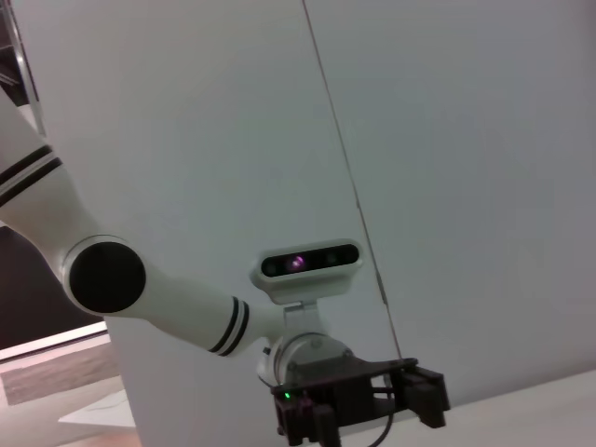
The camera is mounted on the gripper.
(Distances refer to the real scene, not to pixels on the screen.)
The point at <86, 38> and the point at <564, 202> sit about 733 mm from each other.
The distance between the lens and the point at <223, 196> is 826 mm.
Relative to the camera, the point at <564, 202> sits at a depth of 836 mm.
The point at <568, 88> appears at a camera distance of 828 mm.
